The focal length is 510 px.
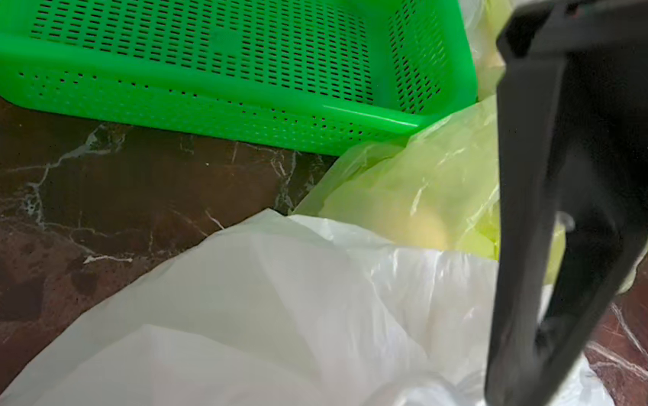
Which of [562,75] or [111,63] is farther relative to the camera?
[111,63]

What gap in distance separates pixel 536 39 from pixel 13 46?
277mm

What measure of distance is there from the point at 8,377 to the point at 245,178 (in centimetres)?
18.4

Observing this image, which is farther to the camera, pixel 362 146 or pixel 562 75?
pixel 362 146

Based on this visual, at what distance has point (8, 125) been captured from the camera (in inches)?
14.91

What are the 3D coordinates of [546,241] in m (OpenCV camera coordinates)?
(0.051, 0.008, 0.113)

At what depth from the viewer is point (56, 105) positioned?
0.373m

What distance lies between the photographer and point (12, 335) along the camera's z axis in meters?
0.321

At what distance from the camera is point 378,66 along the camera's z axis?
512mm

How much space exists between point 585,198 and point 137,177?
0.327 m

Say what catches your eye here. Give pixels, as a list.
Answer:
- bag [218, 396]

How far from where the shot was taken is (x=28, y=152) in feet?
1.225

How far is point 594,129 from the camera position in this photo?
4.86 inches

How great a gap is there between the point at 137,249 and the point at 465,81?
0.876 ft

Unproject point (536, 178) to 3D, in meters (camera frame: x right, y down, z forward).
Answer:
(0.049, -0.005, 0.112)

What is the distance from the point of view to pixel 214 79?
0.327 metres

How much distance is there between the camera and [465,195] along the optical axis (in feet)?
1.043

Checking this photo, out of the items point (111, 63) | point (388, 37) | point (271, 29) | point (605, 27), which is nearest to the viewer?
point (605, 27)
